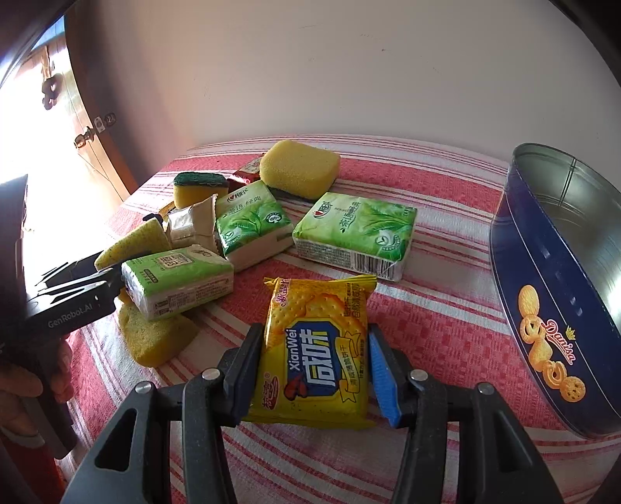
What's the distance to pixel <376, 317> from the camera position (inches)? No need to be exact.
5 inches.

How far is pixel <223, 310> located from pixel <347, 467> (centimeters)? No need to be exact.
13 centimeters.

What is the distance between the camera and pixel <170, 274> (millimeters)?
139 millimeters.

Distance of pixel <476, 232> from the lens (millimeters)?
158 millimeters.

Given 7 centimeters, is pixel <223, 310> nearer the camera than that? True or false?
False.

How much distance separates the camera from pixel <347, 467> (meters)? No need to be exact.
0.09 meters.

